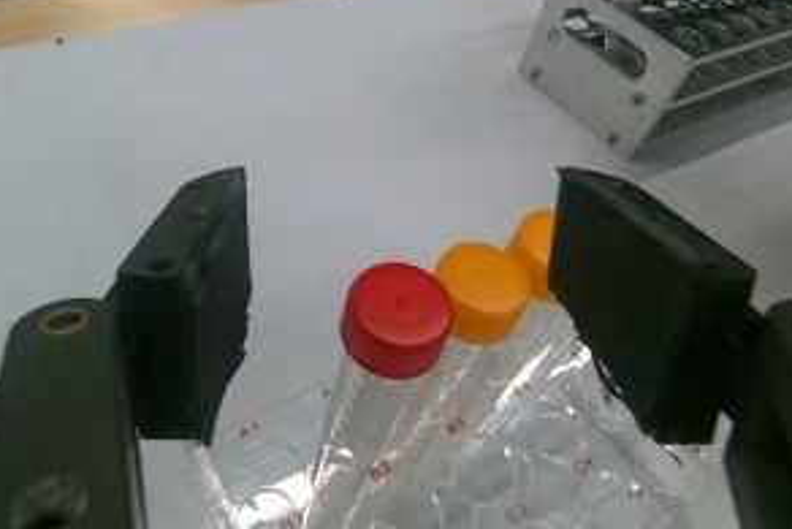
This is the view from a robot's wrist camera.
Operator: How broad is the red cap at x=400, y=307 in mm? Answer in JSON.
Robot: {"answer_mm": 20}
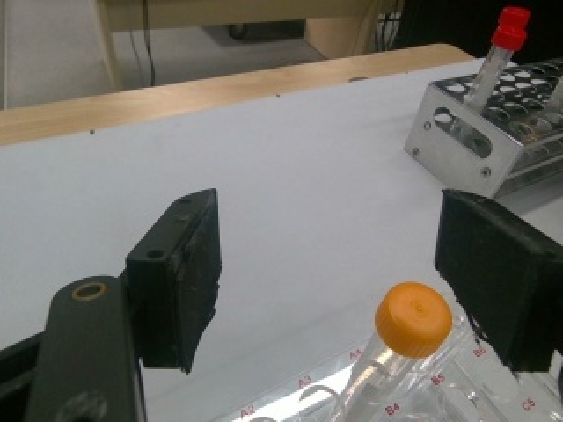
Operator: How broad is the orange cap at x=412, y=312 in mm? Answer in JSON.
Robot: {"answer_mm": 20}
